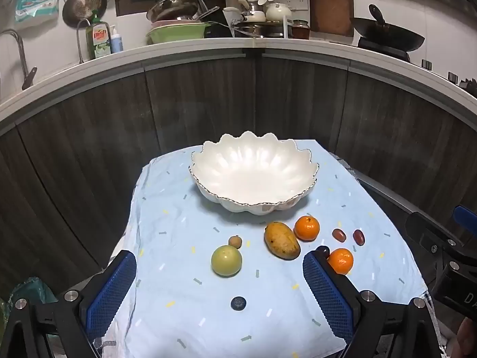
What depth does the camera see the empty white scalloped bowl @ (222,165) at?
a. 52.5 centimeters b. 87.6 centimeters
a
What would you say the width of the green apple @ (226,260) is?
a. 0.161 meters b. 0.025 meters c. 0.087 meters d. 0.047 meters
d
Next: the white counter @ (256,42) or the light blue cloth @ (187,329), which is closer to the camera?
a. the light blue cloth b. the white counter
a
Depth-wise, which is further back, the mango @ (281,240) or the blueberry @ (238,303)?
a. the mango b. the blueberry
a
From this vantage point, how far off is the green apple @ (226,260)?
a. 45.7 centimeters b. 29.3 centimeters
b
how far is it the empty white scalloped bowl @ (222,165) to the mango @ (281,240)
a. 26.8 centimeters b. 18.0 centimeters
a
